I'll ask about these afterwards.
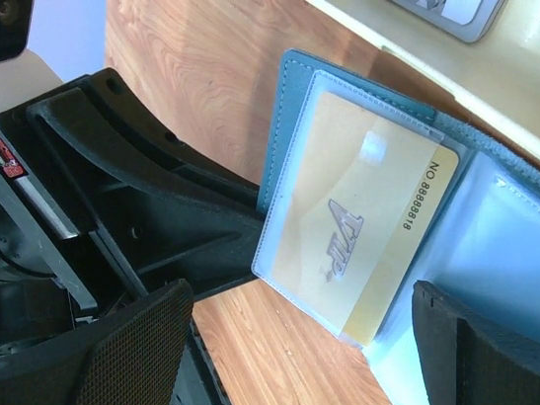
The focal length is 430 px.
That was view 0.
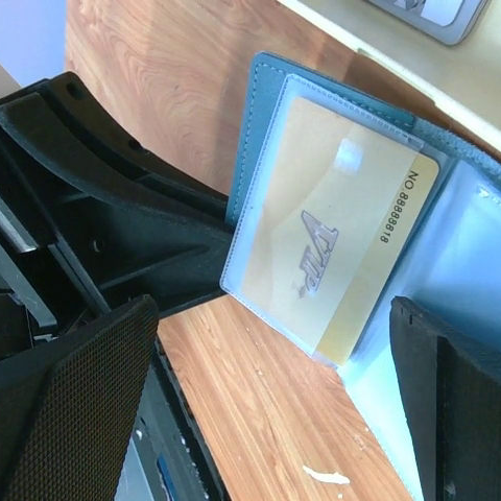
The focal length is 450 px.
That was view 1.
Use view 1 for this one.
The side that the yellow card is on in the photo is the right.
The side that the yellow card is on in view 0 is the right.
